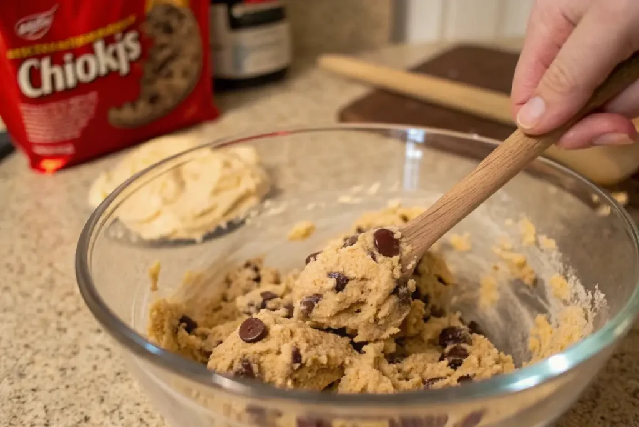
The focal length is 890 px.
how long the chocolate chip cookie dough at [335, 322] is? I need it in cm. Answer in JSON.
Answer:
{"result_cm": 16.0}
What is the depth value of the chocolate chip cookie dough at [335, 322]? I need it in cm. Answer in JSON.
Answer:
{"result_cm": 39.0}
